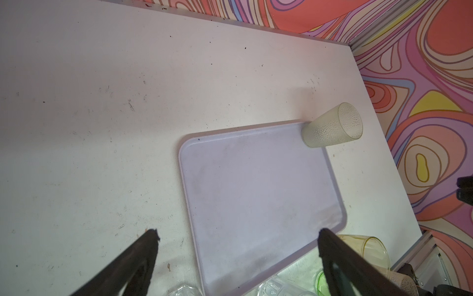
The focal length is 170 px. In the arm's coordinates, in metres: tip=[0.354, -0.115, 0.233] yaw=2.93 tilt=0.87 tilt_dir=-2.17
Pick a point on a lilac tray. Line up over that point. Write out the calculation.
Lilac tray: at (263, 197)
Spot straight below the gripper: (184, 217)
Error right in the image: about 0.159 m
Error up in the image: about 0.030 m
Image right, in the arm's axes = (cos(yaw), sin(yaw)) = (cos(2.93), sin(2.93)) = (-0.978, 0.210)
Image up, in the arm's axes = (-sin(yaw), cos(yaw)) = (-0.210, -0.978)
Move = error right * image right + error up * image up = 0.159 * (-0.978, 0.210) + 0.030 * (-0.210, -0.978) = (-0.162, 0.004) m
Target = tip + move = (0.354, -0.115) + (-0.162, 0.004) = (0.192, -0.111) m
Length of the move = sqrt((-0.162)^2 + 0.004^2) = 0.162 m
Already lined up (within 0.02 m)? 0.162 >= 0.02, so no
